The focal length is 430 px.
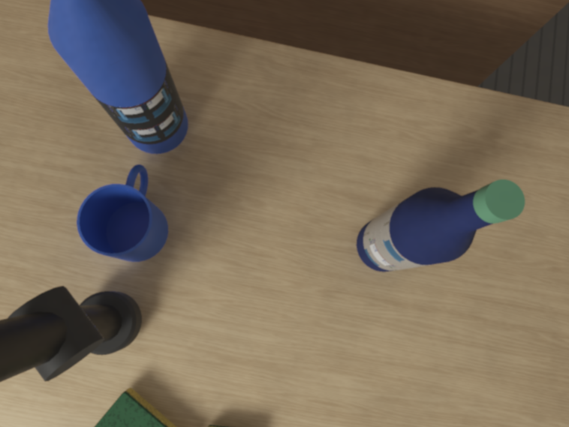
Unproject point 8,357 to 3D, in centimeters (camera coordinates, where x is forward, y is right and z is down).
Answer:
(30.3, -19.7, 10.3)

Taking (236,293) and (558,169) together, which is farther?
(558,169)

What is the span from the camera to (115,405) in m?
0.52

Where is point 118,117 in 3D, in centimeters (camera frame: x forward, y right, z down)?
(48.4, -18.8, -10.9)

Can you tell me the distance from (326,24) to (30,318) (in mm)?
905

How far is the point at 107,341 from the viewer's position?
20.53 inches

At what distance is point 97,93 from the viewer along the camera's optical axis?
428 millimetres

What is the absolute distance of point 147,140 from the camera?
0.55m

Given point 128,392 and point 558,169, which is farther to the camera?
point 558,169

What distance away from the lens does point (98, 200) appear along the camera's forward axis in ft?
1.70

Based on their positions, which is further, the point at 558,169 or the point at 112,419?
the point at 558,169

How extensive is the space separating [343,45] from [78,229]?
0.83 meters

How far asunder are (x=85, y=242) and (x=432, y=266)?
45.3 cm

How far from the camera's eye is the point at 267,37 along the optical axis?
110.7 centimetres

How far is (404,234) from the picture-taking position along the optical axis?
41.4 cm

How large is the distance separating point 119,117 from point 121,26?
139 millimetres

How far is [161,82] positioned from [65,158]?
23.1 cm

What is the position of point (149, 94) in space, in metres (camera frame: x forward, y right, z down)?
(0.449, -0.142, -0.125)

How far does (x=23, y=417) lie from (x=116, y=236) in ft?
0.82

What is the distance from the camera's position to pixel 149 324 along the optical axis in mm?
562

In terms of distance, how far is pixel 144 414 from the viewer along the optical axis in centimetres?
51.6
